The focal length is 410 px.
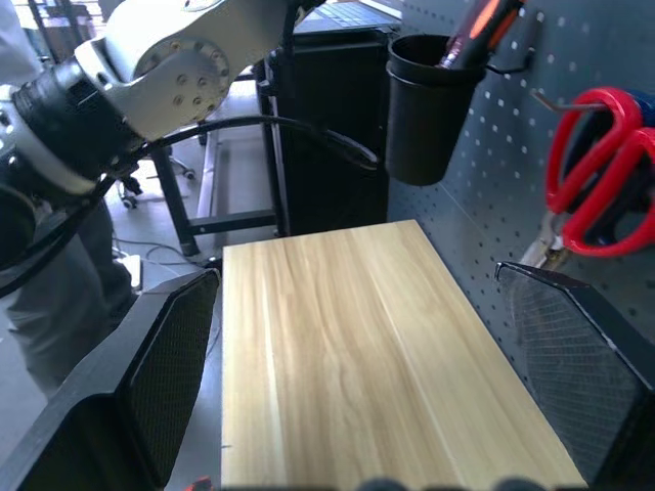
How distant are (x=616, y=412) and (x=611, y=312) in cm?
1.7

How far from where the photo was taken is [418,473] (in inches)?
13.01

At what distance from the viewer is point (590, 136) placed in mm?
232

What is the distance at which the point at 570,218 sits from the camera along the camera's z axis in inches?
9.53

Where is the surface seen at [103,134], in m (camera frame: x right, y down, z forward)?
(-0.118, -0.060, 0.216)

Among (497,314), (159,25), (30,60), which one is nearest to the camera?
(159,25)

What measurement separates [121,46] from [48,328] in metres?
0.90

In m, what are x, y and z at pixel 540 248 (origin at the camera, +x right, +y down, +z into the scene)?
(0.156, 0.002, 0.288)

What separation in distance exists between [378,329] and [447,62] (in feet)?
0.92

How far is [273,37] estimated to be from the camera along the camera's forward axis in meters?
0.22

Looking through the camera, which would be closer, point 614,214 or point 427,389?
point 614,214

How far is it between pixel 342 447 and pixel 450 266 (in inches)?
10.94

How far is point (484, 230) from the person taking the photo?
1.407ft

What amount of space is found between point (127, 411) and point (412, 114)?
322 mm

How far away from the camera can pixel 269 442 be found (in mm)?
358

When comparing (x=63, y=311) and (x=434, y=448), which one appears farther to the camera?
(x=63, y=311)

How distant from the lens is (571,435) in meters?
0.07

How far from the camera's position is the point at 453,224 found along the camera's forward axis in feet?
1.65

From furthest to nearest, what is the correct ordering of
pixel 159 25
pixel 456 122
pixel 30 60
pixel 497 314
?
pixel 30 60
pixel 497 314
pixel 456 122
pixel 159 25

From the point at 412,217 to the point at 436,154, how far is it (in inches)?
11.67

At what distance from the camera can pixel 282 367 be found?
0.42 metres

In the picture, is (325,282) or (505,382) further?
(325,282)

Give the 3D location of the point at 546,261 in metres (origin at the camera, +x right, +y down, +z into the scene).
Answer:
(0.159, 0.011, 0.287)
